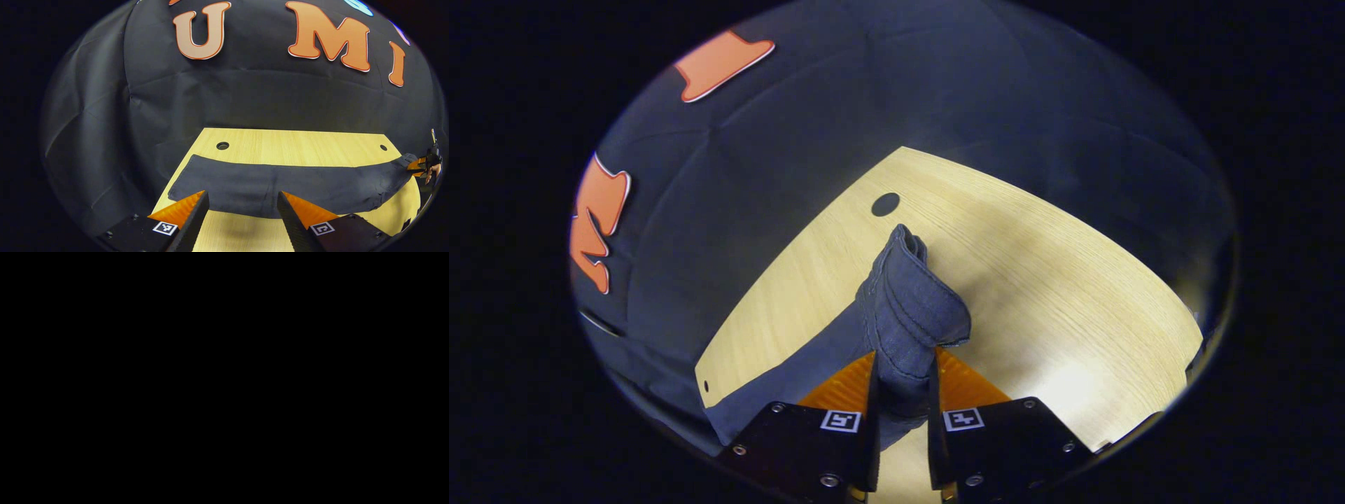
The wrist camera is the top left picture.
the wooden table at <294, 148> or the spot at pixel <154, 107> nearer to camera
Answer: wooden table at <294, 148>
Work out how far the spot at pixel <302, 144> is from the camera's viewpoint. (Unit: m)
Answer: 0.516
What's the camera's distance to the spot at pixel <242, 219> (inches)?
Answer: 11.2
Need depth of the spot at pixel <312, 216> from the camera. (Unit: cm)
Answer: 6.8
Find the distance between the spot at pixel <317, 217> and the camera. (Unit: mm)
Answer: 65
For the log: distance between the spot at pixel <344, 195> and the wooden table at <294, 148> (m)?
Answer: 0.295
